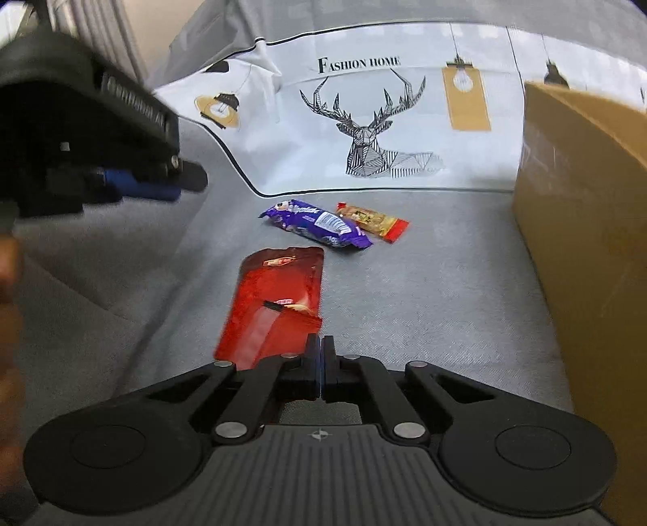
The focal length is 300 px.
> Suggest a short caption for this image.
Gripper facing small colourful packets
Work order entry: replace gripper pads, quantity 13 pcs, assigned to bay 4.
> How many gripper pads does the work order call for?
The work order calls for 13 pcs.
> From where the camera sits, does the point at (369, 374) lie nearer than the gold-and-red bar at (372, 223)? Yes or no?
Yes
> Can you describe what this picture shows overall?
A black gripper reaches in from the bottom of the view toward a few small wrapped items, one red, one purple and one gold and red, lying on grey fabric. Behind them is a white printed band with a stag drawing, and a cardboard box stands on the right. Part of another black device and some blurred fingers show on the left.
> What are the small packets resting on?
They are resting on a grey fabric cover with a white printed section.
